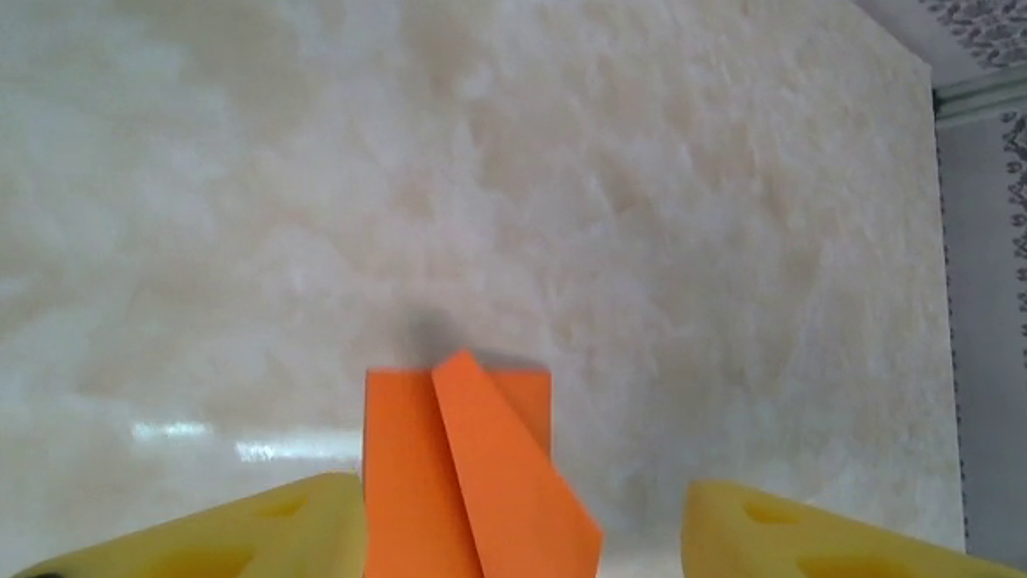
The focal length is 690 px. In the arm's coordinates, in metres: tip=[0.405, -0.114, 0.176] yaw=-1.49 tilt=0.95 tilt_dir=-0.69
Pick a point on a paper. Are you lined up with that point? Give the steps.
Paper: at (479, 531)
Where the gripper would land if lowered vertically: (156, 433)
Error right in the image ≈ 0.122 m
Error up in the image ≈ -0.044 m
Image right, in the arm's axes = (cos(yaw), sin(yaw)) = (cos(-1.49), sin(-1.49)) = (0.081, -0.997)
Image up, in the arm's axes = (-sin(yaw), cos(yaw)) = (0.997, 0.081)
Move = error right · image right + error up · image up = 0.122 · (0.081, -0.997) + (-0.044) · (0.997, 0.081) = (-0.034, -0.125) m
New position = tip + move = (0.405, -0.114) + (-0.034, -0.125) = (0.371, -0.239) m
Distance to move = √((-0.034)² + (-0.125)²) = 0.130 m
Lined up (within 0.02 m)? 0.130 ≥ 0.02, so no
